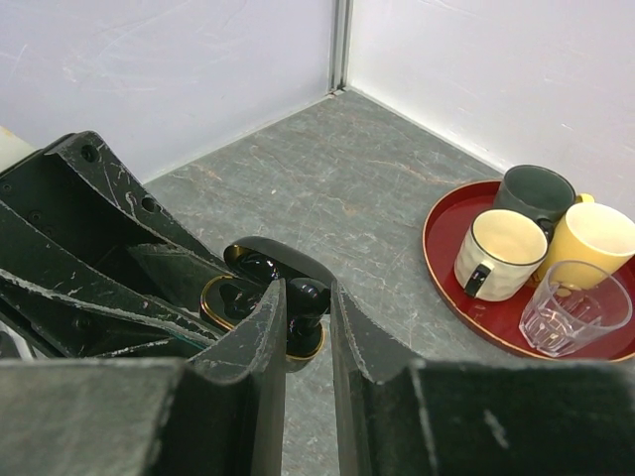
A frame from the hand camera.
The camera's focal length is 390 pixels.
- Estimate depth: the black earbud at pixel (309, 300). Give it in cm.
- 14.2 centimetres
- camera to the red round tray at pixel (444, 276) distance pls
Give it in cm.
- 51.4 centimetres
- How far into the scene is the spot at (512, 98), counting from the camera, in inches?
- 24.5 inches
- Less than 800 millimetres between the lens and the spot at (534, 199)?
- yep
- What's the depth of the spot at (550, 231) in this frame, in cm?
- 47.2 centimetres
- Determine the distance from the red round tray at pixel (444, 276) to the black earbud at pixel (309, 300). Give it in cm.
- 41.1 centimetres
